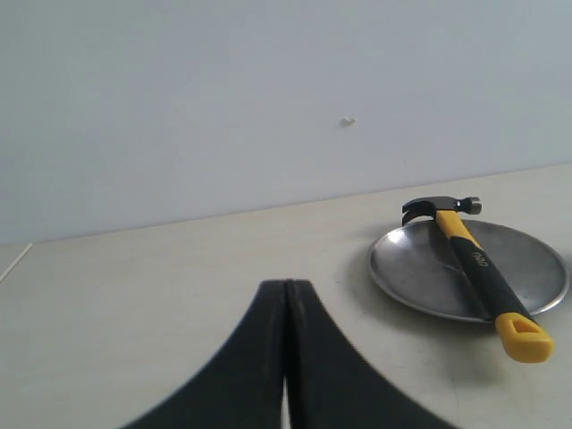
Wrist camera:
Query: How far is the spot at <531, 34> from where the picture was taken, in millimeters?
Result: approx. 633 mm
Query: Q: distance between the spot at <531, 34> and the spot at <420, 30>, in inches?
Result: approx. 6 in
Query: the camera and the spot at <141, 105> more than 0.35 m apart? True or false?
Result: true
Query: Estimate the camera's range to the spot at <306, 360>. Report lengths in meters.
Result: approx. 0.08 m
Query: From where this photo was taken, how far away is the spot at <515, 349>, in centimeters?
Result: approx. 32 cm
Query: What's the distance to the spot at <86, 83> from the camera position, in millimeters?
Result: approx. 599 mm
